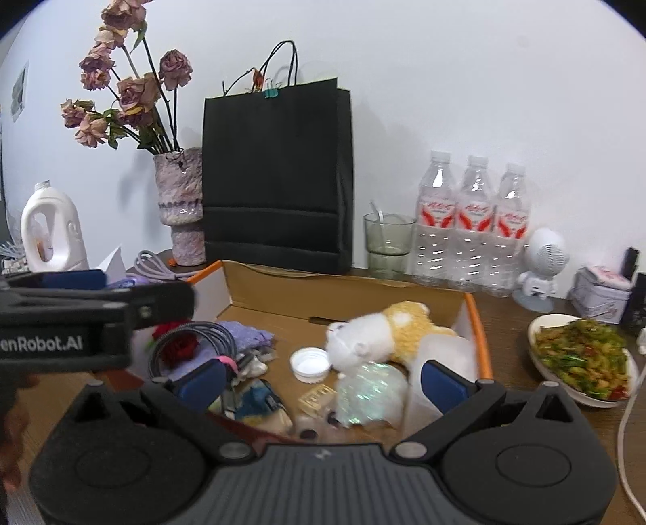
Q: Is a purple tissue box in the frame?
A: Nope.
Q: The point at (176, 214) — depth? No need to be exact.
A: 52 centimeters.
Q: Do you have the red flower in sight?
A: Yep.
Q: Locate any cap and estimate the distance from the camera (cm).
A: (310, 364), 30 centimeters
